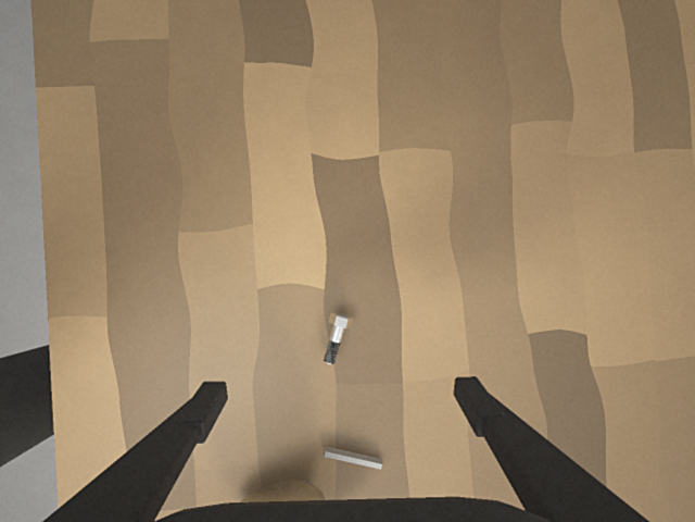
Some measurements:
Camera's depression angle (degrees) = 86
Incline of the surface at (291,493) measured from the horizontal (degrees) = 90
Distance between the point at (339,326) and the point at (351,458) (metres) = 0.105
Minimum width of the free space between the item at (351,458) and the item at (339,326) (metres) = 0.067
